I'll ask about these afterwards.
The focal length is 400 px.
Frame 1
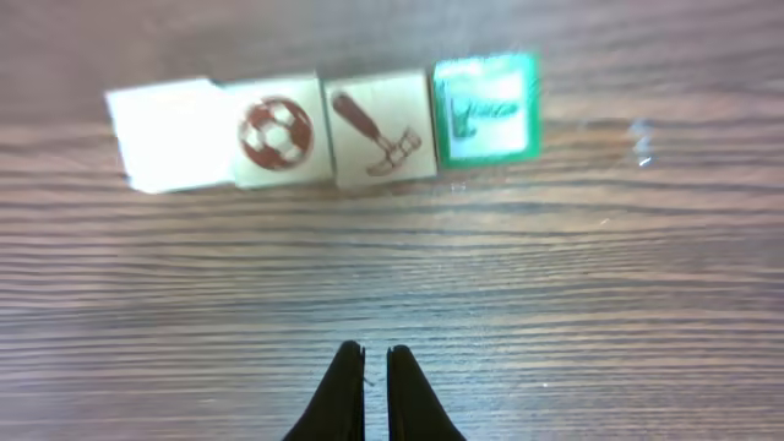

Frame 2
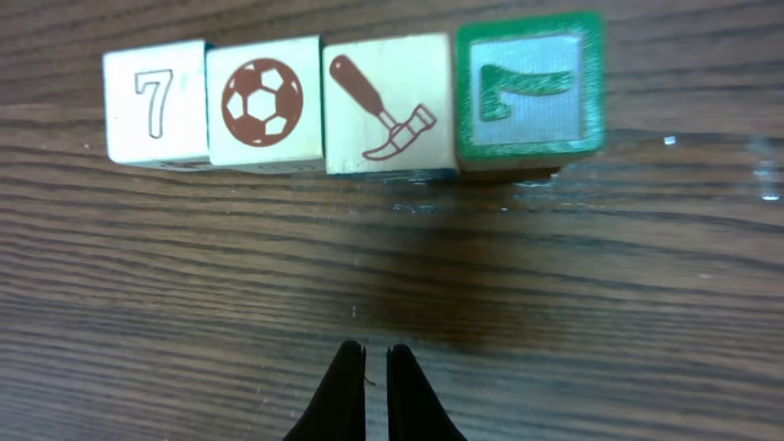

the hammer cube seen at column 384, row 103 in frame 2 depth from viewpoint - 90 mm
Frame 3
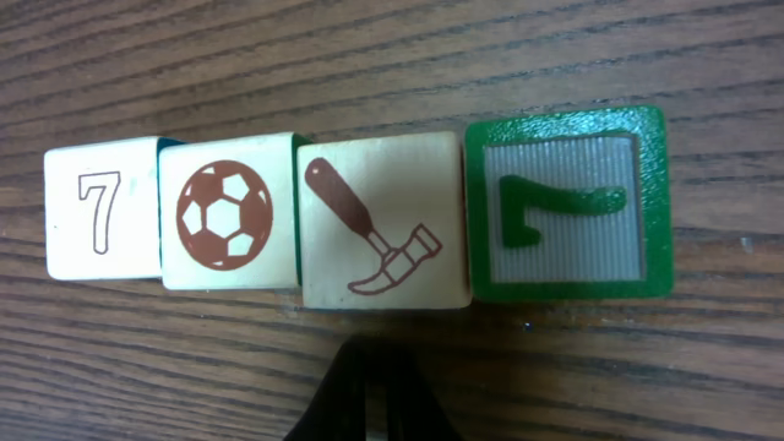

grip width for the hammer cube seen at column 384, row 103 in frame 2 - 29 mm
